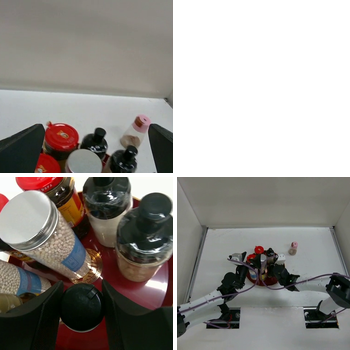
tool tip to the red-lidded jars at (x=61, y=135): 20.4 centimetres.
